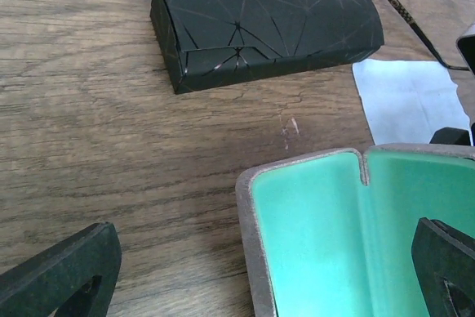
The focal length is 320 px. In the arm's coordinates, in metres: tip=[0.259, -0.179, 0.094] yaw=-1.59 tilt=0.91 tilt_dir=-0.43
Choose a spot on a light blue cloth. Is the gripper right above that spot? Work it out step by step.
Light blue cloth: at (409, 96)
Spot straight below the gripper: (192, 244)
Error right in the image ≈ 0.187 m
Error up in the image ≈ 0.124 m
Image right, in the arm's axes = (cos(yaw), sin(yaw)) = (cos(-1.59), sin(-1.59)) = (-0.019, -1.000)
Image up, in the arm's axes = (-sin(yaw), cos(yaw)) = (1.000, -0.019)
Move = error right · image right + error up · image up = 0.187 · (-0.019, -1.000) + 0.124 · (1.000, -0.019) = (0.120, -0.189) m
Goal = tip + move = (0.259, -0.179) + (0.120, -0.189) = (0.379, -0.368) m
Distance to move = √(0.120² + (-0.189)²) = 0.224 m
Lined up (within 0.02 m)? 0.224 ≥ 0.02, so no
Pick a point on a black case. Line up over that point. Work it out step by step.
Black case: at (224, 34)
Spot straight below the gripper: (192, 244)
Error right in the image ≈ -0.001 m
Error up in the image ≈ 0.106 m
Image right, in the arm's axes = (cos(yaw), sin(yaw)) = (cos(-1.59), sin(-1.59)) = (-0.019, -1.000)
Image up, in the arm's axes = (-sin(yaw), cos(yaw)) = (1.000, -0.019)
Move = error right · image right + error up · image up = -0.001 · (-0.019, -1.000) + 0.106 · (1.000, -0.019) = (0.106, -0.001) m
Goal = tip + move = (0.259, -0.179) + (0.106, -0.001) = (0.365, -0.180) m
Distance to move = √(0.106² + (-0.001)²) = 0.106 m
Lined up already (within 0.02 m)? 0.106 ≥ 0.02, so no
